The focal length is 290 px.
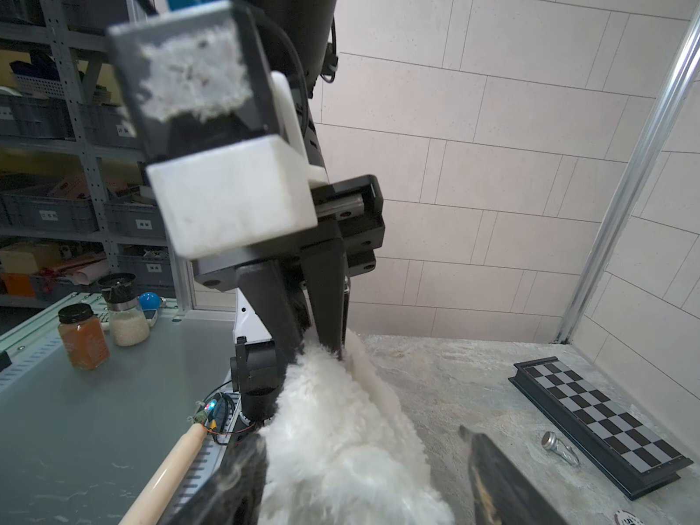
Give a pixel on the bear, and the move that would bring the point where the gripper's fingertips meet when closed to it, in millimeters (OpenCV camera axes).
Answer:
(345, 432), offset (-4, 2, 15)

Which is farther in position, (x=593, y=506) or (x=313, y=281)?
(x=593, y=506)

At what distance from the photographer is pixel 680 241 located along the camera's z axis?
0.57 metres

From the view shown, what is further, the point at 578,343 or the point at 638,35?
the point at 578,343

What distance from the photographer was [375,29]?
594 millimetres

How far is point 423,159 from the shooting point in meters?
0.67

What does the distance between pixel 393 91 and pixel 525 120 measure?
29.7cm

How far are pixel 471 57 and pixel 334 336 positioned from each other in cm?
68.2

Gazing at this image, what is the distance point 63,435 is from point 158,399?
0.386 ft

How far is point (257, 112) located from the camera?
63 millimetres

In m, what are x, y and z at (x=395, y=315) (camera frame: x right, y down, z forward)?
(0.124, 0.139, 0.788)

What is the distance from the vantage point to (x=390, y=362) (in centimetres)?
63.2

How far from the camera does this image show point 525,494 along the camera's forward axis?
0.203ft

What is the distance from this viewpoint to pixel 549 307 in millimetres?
791

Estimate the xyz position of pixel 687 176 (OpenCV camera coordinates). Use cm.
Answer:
(67.3, -16.0, 57.4)

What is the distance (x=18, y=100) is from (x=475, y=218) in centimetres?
215.2

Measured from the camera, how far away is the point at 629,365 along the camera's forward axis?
632 mm

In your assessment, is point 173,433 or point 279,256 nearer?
point 279,256
